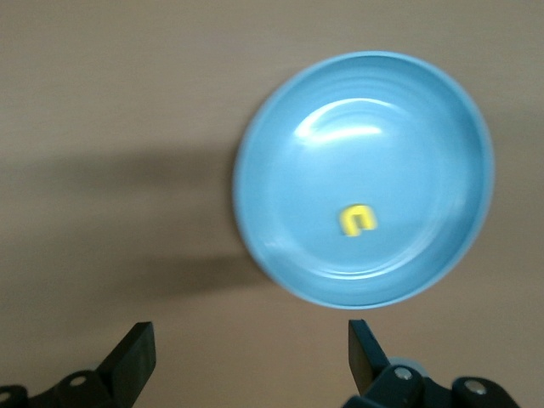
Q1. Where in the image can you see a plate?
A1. column 399, row 170

